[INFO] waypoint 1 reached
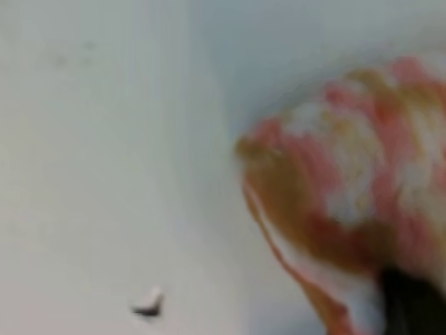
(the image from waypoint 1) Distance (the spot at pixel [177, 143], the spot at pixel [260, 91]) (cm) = 2.2
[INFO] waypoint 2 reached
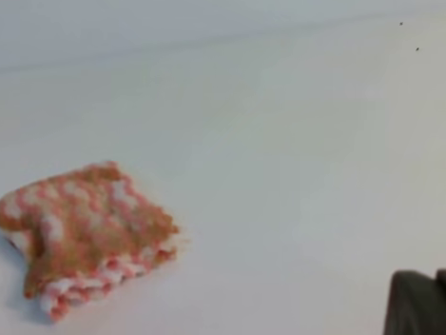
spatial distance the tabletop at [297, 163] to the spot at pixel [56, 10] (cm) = 28.3
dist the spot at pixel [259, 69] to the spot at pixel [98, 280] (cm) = 30.8
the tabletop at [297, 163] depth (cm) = 44.1
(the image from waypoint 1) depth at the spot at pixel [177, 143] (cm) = 12.7
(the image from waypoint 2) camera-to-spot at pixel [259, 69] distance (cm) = 56.8
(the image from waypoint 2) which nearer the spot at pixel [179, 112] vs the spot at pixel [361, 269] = spot at pixel [361, 269]
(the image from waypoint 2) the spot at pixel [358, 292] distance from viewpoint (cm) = 34.0
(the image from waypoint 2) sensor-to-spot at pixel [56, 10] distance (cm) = 54.9
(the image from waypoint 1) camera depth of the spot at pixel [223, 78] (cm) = 12.7
